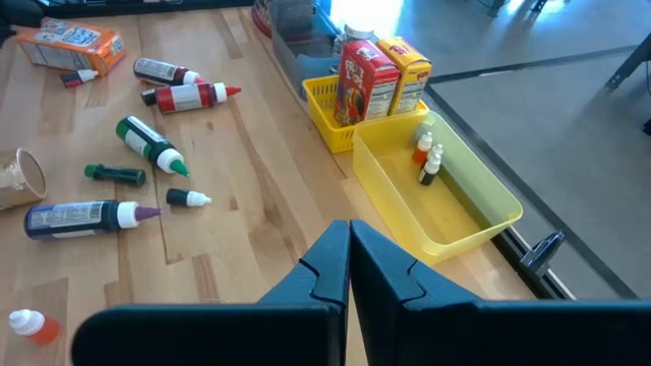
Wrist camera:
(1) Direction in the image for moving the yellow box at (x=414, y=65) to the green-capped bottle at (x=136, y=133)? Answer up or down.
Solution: down
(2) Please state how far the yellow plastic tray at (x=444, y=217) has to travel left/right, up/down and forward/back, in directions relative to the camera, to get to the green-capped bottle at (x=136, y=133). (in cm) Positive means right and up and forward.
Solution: -38.0, 10.3, -0.9
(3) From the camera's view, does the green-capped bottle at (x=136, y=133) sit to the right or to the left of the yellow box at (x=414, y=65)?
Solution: left
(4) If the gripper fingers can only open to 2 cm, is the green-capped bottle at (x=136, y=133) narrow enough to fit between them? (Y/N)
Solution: N
